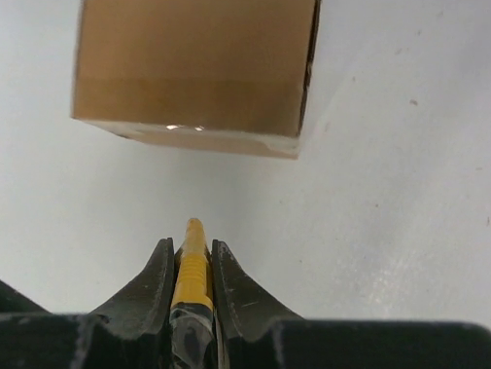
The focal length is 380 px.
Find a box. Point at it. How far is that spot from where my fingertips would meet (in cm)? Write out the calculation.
Where the fingertips would meet: pixel (195, 249), depth ≈ 14.9 cm
Box: pixel (189, 71), depth ≈ 17.0 cm
Forward = object depth - fingertip depth = 17.0 - 14.9 = 2.1 cm
Right of the fingertips ≈ -0.3 cm
Down from the fingertips ≈ -7.7 cm
Straight-line distance = √(forward² + right² + down²) = √(2.1² + (-0.3)² + (-7.7)²) = 8.0 cm
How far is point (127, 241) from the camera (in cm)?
29.0
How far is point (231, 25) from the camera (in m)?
0.166
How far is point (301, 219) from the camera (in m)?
0.259
